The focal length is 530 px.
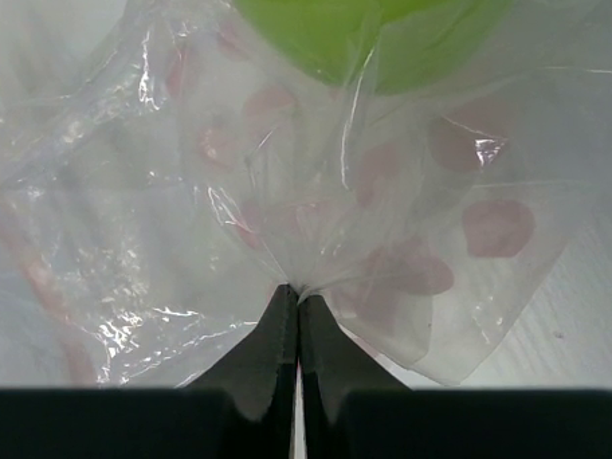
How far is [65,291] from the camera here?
0.343 metres

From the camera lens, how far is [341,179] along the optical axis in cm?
22.0

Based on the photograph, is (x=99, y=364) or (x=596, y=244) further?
(x=99, y=364)

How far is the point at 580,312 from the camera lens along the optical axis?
18.4 cm

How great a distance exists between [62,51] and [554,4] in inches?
9.73

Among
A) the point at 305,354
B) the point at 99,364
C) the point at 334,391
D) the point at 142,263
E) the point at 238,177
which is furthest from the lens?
the point at 99,364

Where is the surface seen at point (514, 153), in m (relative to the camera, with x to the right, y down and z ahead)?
(0.073, -0.027, 0.184)

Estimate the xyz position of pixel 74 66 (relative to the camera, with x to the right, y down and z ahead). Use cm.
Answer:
(-12.7, -8.9, 28.6)

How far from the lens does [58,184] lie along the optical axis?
319 mm

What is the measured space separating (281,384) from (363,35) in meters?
0.132

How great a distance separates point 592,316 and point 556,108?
73mm

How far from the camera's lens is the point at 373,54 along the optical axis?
18.2cm

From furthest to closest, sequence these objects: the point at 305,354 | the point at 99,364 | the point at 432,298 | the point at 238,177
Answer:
the point at 99,364
the point at 238,177
the point at 432,298
the point at 305,354

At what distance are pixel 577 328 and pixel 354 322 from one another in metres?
0.087

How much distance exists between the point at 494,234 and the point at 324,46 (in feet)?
0.301

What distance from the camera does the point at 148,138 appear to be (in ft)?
0.914

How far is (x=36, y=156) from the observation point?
322mm

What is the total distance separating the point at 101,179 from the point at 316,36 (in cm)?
17.7

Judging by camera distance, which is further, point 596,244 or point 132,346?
point 132,346

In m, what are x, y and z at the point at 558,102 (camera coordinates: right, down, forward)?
(0.082, -0.041, 0.171)

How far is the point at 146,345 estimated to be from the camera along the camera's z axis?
1.028 ft

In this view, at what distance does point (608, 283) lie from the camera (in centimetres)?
17.7

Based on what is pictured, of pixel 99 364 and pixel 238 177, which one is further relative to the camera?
pixel 99 364
